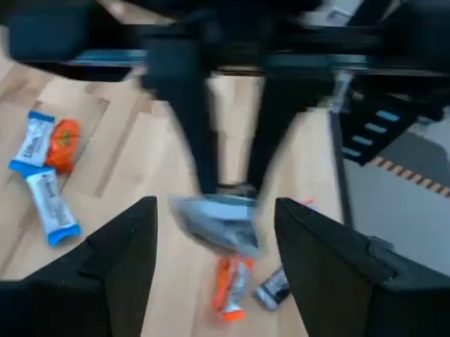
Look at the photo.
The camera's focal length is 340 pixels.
Prompt: The orange candy bar near [64, 135] — how wide is it in reality? (in cm) No need to be exact. Don't use digits.
Response: Three centimetres

Prompt: Give the depth of the orange candy bar near [64, 135] relative to the camera. (in cm) No need to be exact. Don't use digits.
Response: Forty-one centimetres

